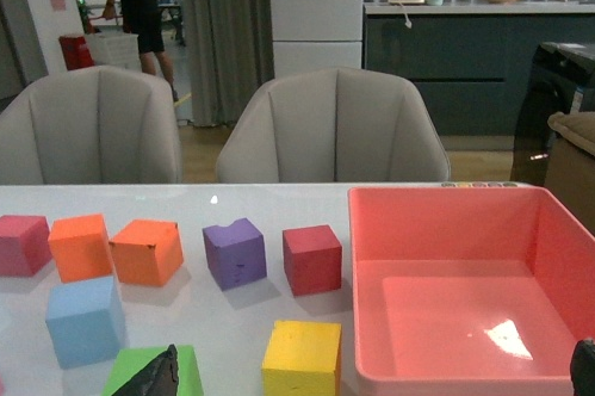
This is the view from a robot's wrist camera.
Operator: In the approach direction, what's the distance between the fingertips and the mid-table blue block located at (86, 320)?
Robot: ~27.7 cm
Operator: Need the left-right offset of the mid-table blue block located at (86, 320) wrt the fingertips.
Robot: 22.6 cm left
